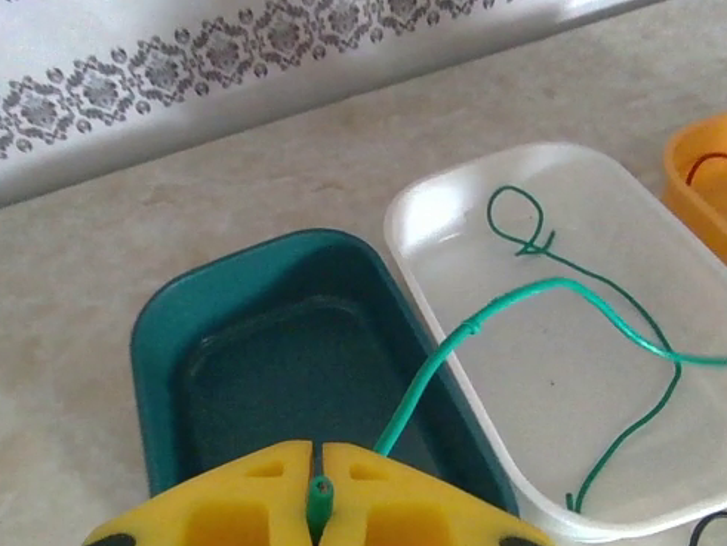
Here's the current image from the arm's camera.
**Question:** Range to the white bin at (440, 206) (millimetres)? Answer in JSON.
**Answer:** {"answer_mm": 418}

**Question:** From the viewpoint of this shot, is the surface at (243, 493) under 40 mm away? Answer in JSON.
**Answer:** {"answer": false}

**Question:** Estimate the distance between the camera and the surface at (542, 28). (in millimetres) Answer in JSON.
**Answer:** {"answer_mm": 632}

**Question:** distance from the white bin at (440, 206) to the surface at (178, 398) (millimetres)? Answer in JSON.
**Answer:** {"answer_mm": 222}

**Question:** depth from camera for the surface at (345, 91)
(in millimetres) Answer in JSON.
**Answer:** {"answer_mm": 605}

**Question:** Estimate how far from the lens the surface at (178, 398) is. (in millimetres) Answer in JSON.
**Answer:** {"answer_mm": 372}

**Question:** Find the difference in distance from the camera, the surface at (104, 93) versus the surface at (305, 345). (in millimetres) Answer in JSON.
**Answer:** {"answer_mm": 116}

